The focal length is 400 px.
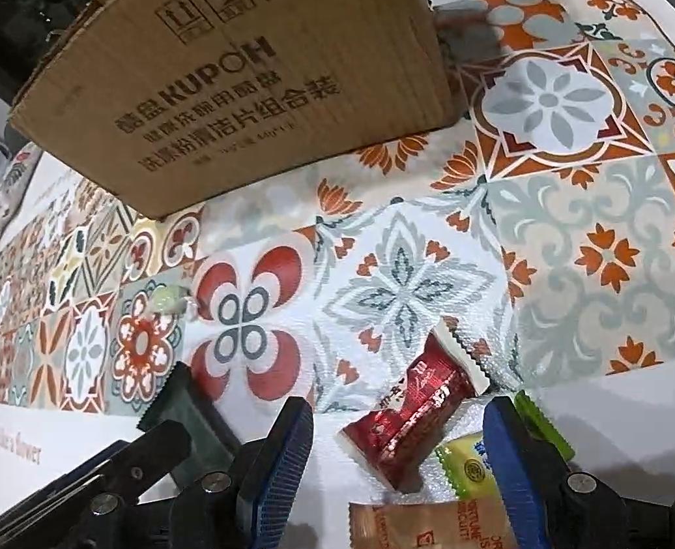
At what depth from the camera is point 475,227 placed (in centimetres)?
17.4

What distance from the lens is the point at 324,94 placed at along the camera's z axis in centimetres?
18.1

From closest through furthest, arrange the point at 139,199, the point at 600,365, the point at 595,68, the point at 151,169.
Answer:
the point at 600,365 < the point at 595,68 < the point at 151,169 < the point at 139,199

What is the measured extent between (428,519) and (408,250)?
4.61 inches

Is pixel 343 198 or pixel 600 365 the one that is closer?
pixel 600 365

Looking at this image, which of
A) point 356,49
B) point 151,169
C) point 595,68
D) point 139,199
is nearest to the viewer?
point 356,49

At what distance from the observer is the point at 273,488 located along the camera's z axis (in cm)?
8.3

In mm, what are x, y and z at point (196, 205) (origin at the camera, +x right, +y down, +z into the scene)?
(-103, -50, 275)

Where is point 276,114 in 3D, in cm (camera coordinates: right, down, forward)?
(-3.3, -8.2, 19.4)

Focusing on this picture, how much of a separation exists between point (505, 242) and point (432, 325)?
1.91 inches

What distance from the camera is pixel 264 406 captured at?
7.36 inches

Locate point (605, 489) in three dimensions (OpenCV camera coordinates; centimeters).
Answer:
(5.5, 4.5, 6.1)

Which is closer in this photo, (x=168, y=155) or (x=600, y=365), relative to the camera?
(x=600, y=365)

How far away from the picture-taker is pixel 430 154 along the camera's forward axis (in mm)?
201

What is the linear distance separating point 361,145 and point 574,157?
11.5 centimetres

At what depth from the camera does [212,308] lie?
227 millimetres

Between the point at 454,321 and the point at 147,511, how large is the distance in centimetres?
13.3

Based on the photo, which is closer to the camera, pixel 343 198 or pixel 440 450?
pixel 440 450

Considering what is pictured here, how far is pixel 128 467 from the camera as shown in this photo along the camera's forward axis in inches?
4.75

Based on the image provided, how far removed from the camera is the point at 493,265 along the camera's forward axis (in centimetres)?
16.3

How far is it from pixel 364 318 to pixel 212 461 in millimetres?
103

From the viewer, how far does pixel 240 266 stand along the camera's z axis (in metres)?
0.230

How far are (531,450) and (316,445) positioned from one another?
0.352ft
